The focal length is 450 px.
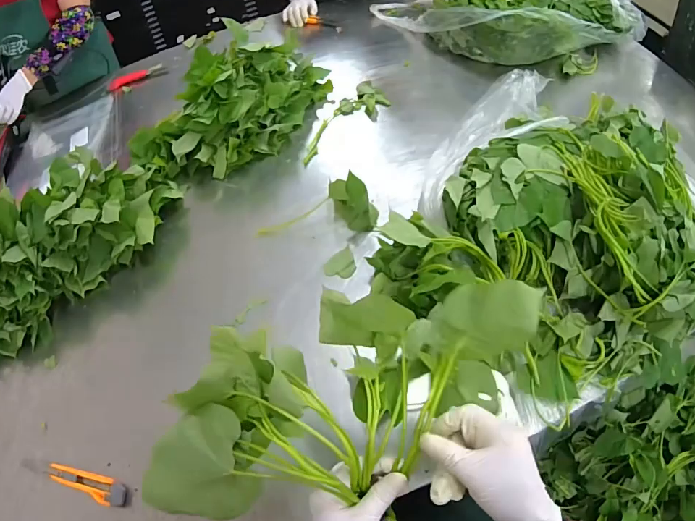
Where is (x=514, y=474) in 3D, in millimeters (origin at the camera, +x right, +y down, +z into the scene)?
(120, 158, 283)

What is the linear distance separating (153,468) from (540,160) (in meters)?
0.603

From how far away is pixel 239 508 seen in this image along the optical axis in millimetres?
300

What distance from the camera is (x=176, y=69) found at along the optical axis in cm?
109.2

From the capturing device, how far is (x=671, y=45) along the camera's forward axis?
0.967 metres

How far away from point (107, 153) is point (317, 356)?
2.388ft

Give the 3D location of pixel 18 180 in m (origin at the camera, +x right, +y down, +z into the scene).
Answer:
(-0.919, -0.216, 0.970)

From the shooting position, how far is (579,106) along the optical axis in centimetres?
91.1

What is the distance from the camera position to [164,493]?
282mm

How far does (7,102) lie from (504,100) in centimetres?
120.9

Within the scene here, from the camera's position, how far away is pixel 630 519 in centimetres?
53.5

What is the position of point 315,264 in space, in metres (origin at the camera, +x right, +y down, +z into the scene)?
(-0.049, 0.006, 0.674)

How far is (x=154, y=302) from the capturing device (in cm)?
71.8

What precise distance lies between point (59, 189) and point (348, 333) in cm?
57.2

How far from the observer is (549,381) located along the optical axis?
50.6cm

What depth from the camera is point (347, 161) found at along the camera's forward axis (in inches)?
159.04

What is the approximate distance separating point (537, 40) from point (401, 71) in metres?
0.387
